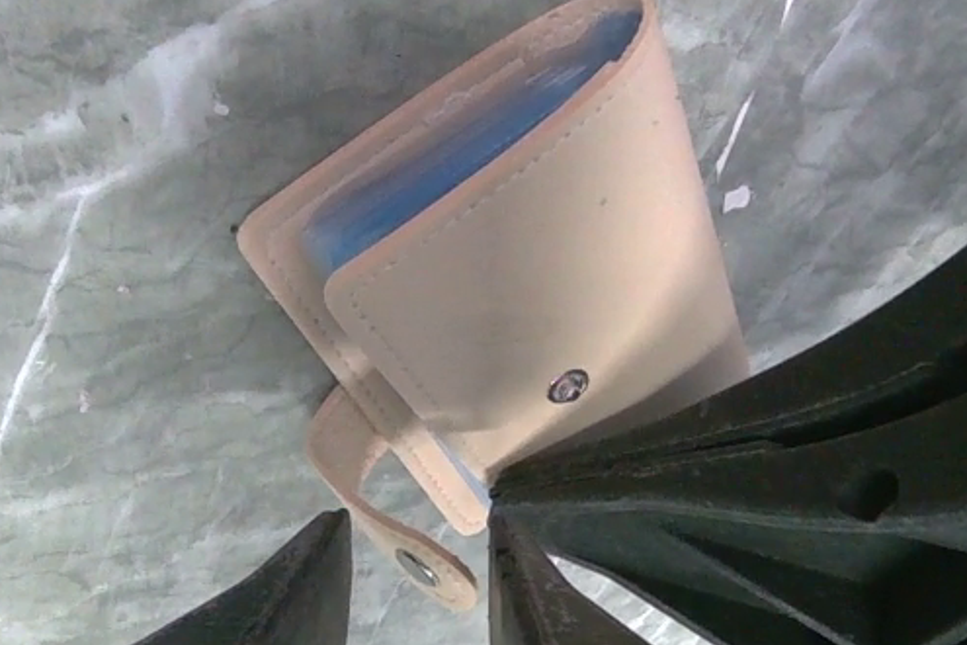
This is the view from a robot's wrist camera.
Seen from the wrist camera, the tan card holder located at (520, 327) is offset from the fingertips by 0.7 inches to the right.
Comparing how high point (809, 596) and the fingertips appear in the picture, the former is lower.
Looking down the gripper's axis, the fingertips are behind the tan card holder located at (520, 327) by 1.1 inches.
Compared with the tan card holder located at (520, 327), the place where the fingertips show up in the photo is lower.
